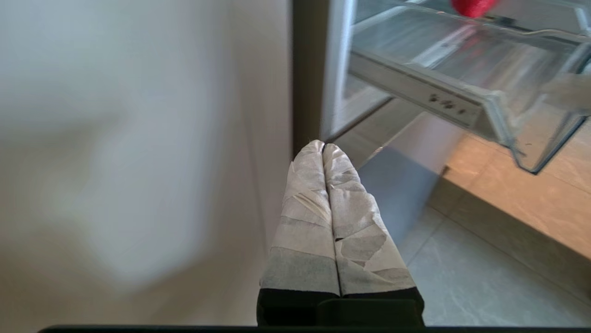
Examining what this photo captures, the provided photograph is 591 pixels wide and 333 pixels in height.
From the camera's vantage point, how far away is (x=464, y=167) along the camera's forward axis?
1.568 metres

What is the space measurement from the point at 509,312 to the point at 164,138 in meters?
1.337

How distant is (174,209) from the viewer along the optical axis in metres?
0.331

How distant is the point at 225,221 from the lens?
0.414 m

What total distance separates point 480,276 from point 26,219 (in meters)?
1.388

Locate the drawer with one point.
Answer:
[461, 59]

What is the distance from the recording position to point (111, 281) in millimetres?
319

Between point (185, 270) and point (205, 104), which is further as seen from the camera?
point (185, 270)

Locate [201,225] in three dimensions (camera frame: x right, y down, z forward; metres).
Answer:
(-0.120, 0.070, 0.381)

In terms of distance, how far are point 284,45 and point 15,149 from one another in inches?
9.48

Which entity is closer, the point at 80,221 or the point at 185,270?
the point at 80,221

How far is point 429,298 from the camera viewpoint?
1118mm

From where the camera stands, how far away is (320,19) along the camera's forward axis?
33.0 cm

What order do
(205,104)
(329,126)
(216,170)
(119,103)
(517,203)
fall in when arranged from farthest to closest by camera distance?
(517,203) > (329,126) > (216,170) > (205,104) > (119,103)

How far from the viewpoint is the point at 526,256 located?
4.084 ft

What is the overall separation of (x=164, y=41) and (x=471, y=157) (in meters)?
1.735

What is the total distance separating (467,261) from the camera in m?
1.223

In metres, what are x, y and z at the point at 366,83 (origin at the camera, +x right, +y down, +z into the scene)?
(0.112, -0.138, 0.480)
